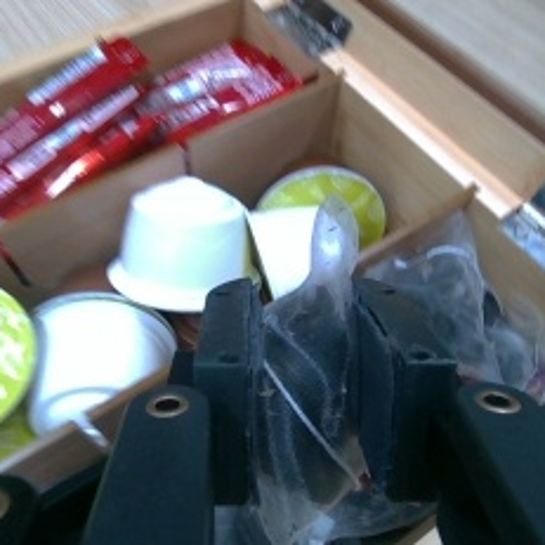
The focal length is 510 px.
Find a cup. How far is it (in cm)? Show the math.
Location: (104, 336)
Opposite edges: (33, 381), (148, 307)
Span in the image = √((148 − 33)² + (381 − 307)²) = 137 px
True span ≈ 4.1 cm
Depth = focal length × true span ÷ span in the image = 510 × 4.1 ÷ 137 = 15.3 cm
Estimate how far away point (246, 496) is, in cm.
7.8
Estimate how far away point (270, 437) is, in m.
0.084
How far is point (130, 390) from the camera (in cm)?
12.4
